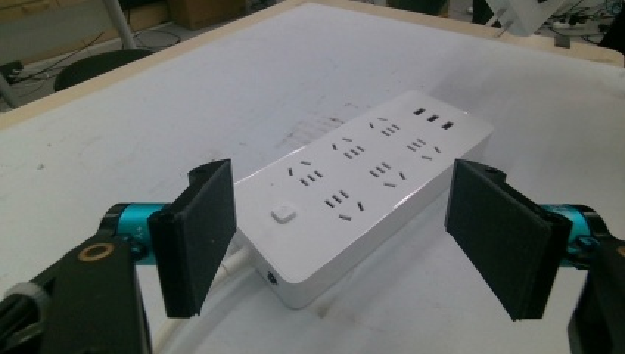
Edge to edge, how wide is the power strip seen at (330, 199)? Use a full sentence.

Measured across, the power strip seen at (330, 199) comes to 9.1cm.

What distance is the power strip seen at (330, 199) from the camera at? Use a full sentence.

The estimated depth of the power strip seen at (330, 199) from the camera is 20.6cm.

